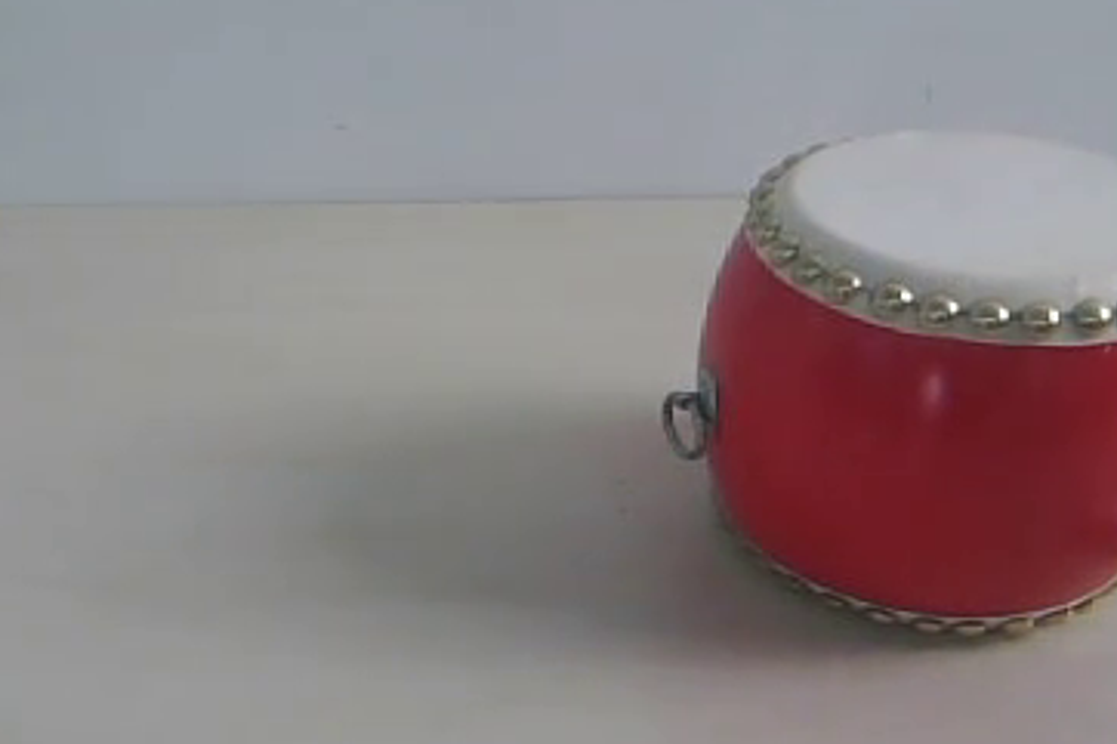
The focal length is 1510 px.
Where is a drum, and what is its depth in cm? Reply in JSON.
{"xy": [948, 415], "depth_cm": 37.4}
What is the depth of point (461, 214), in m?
0.647
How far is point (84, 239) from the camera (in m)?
0.623
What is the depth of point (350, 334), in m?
0.558
